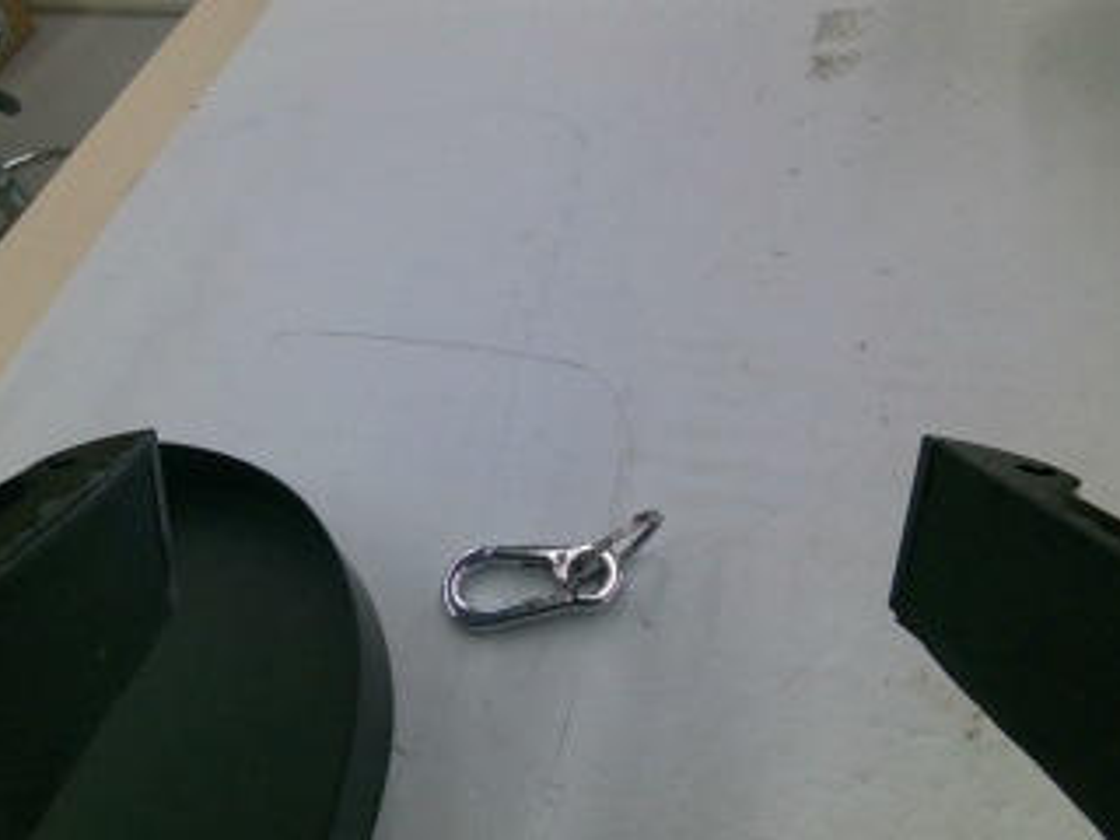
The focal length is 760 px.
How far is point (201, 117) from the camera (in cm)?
37.3
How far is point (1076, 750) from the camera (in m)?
0.063
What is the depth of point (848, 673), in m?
0.183
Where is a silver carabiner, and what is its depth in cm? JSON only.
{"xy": [586, 568], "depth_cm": 20.4}
